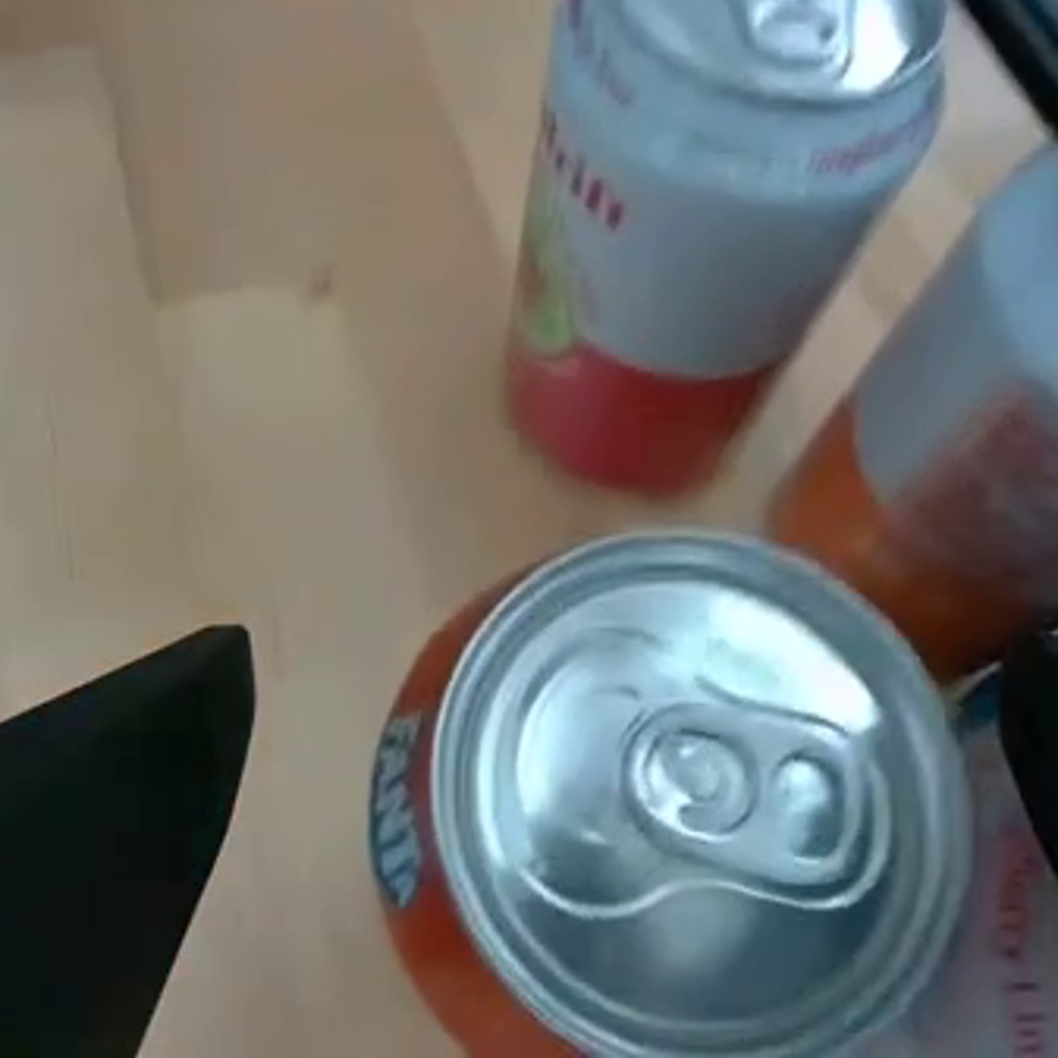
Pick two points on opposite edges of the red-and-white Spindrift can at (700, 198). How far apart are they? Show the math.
True size: about 5.8 cm
Edges: (535, 173), (870, 224)
Size in pixels = sqrt((870 - 535)^2 + (224 - 173)^2) = 339 px
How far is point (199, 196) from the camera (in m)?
0.28
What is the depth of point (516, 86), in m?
0.31
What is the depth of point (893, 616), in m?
0.20
